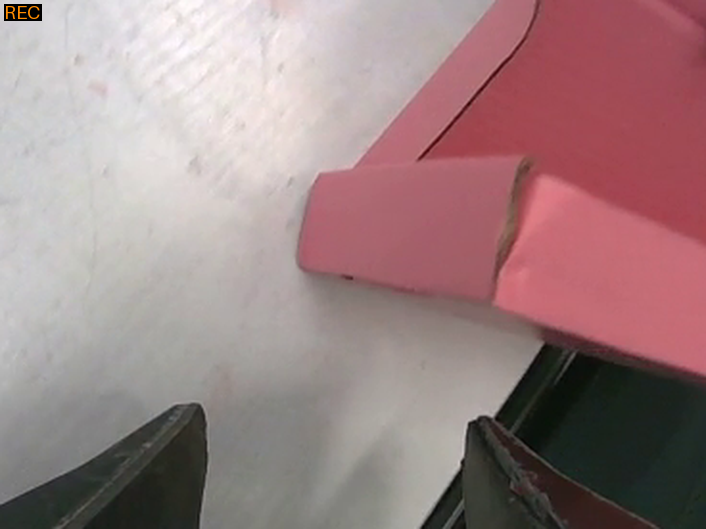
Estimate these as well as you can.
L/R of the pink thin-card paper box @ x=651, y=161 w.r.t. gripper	right
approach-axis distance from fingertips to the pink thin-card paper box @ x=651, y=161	7.6cm
